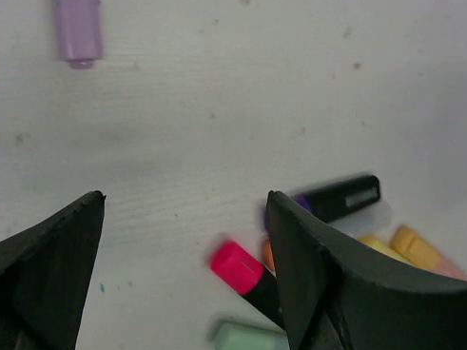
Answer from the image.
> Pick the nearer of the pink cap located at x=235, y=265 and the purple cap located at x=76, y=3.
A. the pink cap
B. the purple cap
B
